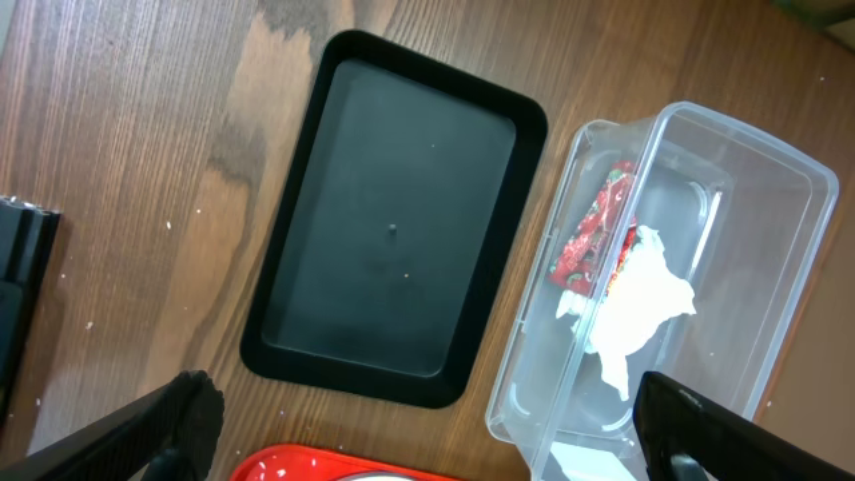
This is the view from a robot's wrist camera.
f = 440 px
### The red serving tray @ (286, 461): move left or right to align with the gripper? Format: JSON
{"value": "right"}

### The red serving tray @ (286, 461) needs to end up where the black tray @ (420, 144) is; how far left/right, up/down and forward/back should it go by the camera's axes? Answer in inches. Positive means left and up and forward. Format: JSON
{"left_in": -4.5, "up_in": 10.7, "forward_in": 0.0}

